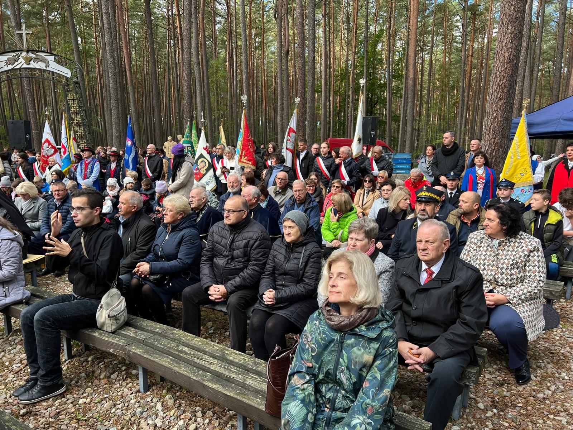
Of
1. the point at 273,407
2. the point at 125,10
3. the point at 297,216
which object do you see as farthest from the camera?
the point at 125,10

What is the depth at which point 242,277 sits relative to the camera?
3750 mm

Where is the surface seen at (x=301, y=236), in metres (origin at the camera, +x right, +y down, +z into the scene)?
(0.14, 0.20, 3.61)

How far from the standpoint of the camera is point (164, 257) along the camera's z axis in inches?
168

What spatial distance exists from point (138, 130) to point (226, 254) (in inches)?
746

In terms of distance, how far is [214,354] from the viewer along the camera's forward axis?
120 inches

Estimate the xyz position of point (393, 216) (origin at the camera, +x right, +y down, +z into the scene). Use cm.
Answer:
(149, 2, 534)

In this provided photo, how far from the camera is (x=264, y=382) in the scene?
2648 mm

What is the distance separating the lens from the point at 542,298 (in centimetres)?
335

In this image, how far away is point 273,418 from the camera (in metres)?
2.32

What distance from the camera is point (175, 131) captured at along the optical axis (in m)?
29.4

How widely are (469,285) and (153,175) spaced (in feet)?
27.3

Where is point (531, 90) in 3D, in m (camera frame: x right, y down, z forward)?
(12.13, -6.16, 19.03)

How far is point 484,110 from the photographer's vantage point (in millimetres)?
27297

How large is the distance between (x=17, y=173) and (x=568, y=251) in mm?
15063

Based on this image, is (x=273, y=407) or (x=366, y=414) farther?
(x=273, y=407)

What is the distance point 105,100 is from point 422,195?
828 inches

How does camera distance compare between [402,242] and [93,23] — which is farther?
[93,23]

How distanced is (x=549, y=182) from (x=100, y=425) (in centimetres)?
872

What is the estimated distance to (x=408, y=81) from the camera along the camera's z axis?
58.4 ft

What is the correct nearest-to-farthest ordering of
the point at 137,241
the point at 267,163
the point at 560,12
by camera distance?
1. the point at 137,241
2. the point at 267,163
3. the point at 560,12

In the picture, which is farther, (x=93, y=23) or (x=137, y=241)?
(x=93, y=23)

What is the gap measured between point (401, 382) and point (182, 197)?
287 centimetres
